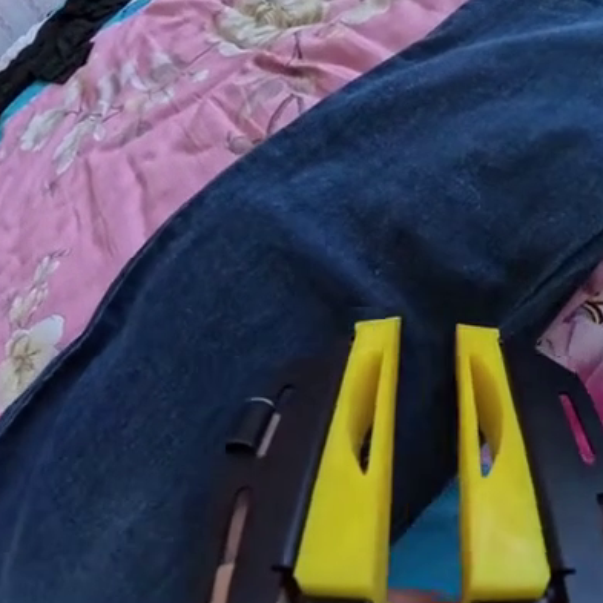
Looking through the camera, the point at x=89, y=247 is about 13.6 inches away.
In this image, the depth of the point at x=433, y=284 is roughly 7.2 inches.
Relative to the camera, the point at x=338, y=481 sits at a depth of 3.0 inches.
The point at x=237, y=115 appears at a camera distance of 13.2 inches.
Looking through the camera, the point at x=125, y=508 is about 8.0 inches away.
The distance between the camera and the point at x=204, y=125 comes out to 14.0 inches.
